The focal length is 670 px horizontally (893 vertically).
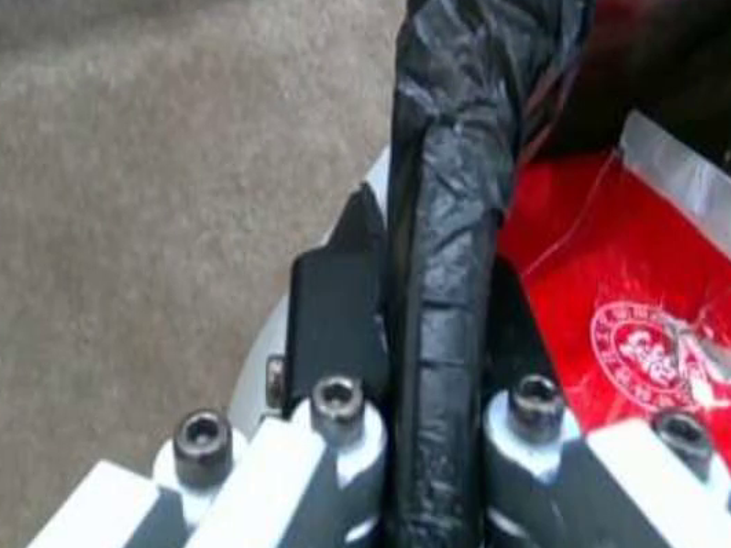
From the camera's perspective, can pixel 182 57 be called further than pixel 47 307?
Yes

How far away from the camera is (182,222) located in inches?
19.44

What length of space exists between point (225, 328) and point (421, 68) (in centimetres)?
38.2

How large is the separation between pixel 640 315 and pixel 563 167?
0.151ft

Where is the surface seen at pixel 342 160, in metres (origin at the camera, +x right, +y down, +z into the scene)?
(-0.020, -0.072, 0.563)

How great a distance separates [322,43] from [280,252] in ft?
0.568

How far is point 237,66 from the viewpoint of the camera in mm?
563

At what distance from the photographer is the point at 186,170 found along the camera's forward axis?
511 mm

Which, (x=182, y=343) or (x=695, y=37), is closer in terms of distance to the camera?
(x=695, y=37)

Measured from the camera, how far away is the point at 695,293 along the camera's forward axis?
0.693ft

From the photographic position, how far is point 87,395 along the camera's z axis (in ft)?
1.402

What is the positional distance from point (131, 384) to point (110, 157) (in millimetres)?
137

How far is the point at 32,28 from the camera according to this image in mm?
512

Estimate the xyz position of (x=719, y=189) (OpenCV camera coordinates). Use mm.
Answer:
(107, -19, 208)

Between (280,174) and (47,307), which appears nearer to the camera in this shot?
(47,307)

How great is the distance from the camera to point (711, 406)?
0.645ft

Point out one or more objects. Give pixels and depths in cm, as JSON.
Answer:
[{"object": "flat red snack packet", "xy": [689, 327], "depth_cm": 21.0}]

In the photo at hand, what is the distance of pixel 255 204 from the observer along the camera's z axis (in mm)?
520
